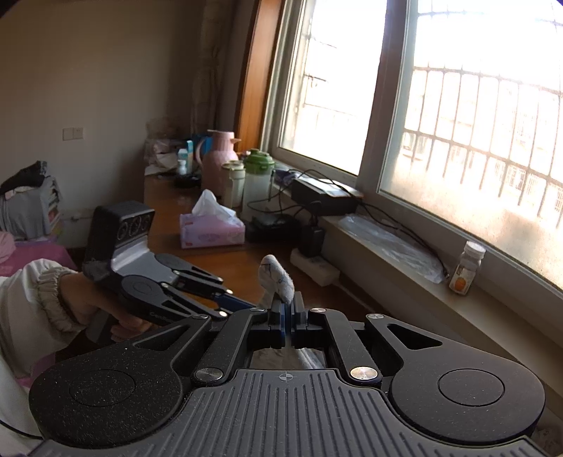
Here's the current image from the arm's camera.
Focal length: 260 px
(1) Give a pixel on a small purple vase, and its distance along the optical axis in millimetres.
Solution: The camera can't see the small purple vase from here.
